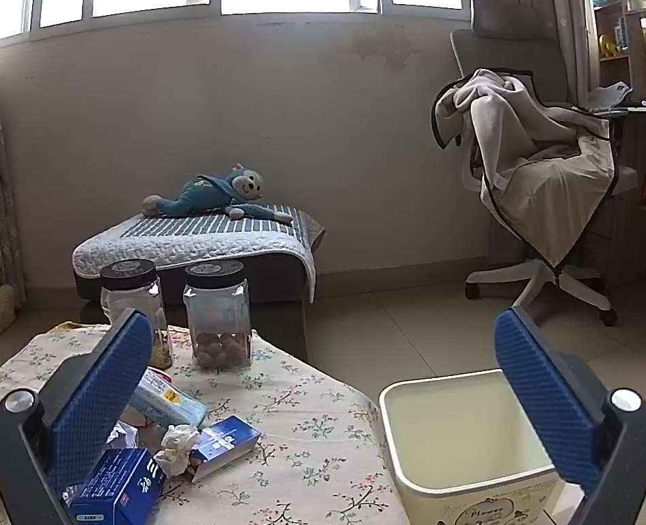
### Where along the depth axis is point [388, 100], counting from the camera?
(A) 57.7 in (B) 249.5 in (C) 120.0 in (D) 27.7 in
(A)

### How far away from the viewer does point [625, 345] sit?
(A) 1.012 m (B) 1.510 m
(A)

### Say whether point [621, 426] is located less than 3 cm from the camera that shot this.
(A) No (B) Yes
(A)

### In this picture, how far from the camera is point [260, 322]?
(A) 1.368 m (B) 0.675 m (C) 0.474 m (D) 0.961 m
(D)

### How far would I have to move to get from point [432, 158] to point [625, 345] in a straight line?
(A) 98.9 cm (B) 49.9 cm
(A)

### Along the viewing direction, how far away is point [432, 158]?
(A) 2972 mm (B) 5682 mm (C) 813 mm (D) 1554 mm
(D)

